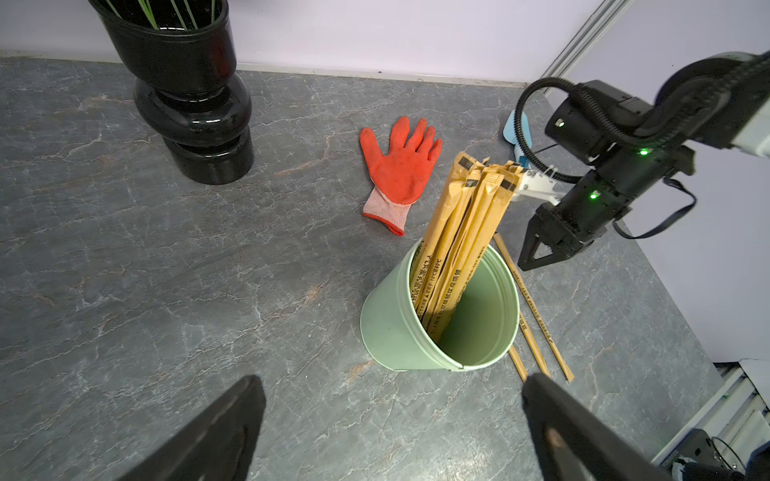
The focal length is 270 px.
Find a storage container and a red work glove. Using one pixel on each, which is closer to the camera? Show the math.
Storage container: at (396, 329), depth ~ 22.2 cm
Red work glove: at (400, 166), depth ~ 44.1 cm
Depths: 22.2 < 44.1
Answer: storage container
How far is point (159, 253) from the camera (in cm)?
29.7
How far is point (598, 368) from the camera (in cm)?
41.9
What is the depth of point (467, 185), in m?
0.184
